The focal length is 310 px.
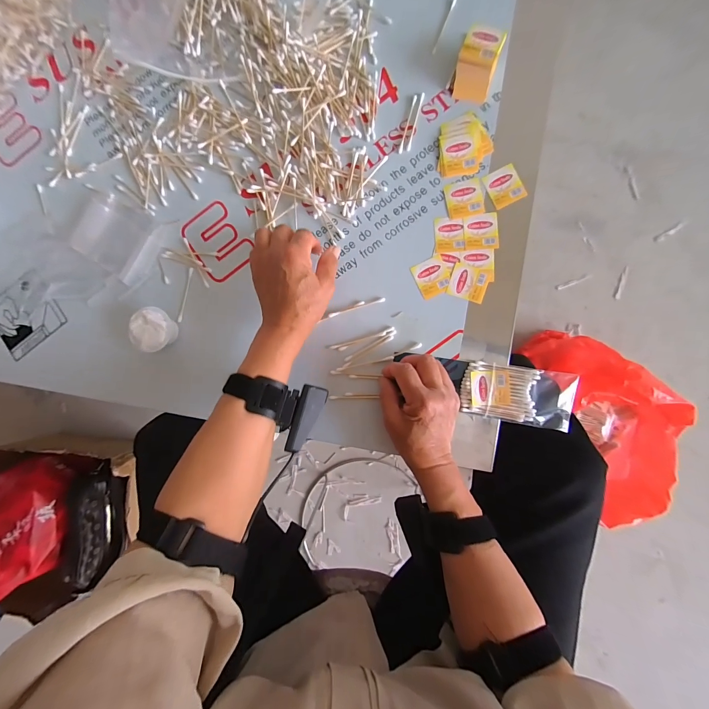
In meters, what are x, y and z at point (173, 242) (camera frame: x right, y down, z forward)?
(-0.233, -0.144, 0.404)

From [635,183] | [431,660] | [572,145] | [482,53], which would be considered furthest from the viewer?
[572,145]

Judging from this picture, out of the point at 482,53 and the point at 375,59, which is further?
the point at 375,59

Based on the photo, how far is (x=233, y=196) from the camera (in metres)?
0.401

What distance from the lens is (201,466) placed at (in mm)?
251

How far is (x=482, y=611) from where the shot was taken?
272mm

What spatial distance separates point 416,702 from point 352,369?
27.9 centimetres

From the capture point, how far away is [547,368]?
74.3cm

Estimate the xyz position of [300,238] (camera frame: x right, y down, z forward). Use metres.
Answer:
(-0.054, -0.117, 0.317)

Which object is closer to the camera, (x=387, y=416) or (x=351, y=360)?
(x=387, y=416)

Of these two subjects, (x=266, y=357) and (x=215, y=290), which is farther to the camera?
(x=215, y=290)

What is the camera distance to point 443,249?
0.378m

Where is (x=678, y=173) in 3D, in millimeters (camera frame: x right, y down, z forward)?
(769, -429, 747)

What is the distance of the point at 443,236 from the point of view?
37.9 cm

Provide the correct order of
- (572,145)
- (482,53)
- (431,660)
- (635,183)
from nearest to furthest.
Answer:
(431,660), (482,53), (635,183), (572,145)

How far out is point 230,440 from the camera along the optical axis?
0.266m

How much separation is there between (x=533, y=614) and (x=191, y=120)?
2.122 ft

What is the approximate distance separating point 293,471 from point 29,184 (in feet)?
2.420

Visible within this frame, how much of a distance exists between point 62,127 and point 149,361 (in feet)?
1.112

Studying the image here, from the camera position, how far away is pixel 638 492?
0.598 metres

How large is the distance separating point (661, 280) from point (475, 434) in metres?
0.784

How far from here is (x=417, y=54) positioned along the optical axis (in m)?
0.384
